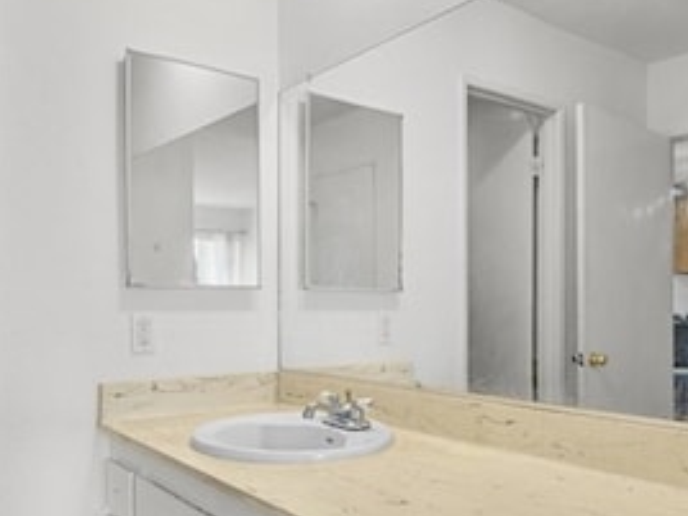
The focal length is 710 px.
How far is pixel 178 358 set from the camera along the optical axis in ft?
7.03

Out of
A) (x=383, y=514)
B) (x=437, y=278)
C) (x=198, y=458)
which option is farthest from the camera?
(x=437, y=278)

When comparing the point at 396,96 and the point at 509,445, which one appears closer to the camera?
the point at 509,445

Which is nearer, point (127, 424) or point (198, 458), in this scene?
point (198, 458)

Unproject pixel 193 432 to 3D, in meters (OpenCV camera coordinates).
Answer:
(-0.36, 0.44, 1.79)

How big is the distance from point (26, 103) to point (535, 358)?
143cm

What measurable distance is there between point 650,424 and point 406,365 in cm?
76

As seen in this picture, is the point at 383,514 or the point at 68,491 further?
the point at 68,491

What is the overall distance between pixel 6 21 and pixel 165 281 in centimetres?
76

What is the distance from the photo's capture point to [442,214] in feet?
6.04

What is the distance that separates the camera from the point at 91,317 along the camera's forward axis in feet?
6.60

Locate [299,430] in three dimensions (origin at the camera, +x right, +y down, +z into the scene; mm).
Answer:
(-106, 452, 1859)

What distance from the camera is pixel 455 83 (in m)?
1.79

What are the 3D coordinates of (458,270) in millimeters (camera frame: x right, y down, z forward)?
(299, 36, 1794)

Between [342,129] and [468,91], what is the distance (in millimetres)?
498

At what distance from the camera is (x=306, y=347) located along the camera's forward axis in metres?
2.23

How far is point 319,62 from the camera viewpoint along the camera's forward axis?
86.5 inches

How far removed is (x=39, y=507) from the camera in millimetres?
1914

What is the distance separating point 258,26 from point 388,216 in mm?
812

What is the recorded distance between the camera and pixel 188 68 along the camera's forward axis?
2.19 metres

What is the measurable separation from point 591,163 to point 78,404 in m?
1.45

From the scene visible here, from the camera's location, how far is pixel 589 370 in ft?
4.65

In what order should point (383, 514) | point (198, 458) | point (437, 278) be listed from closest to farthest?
point (383, 514), point (198, 458), point (437, 278)
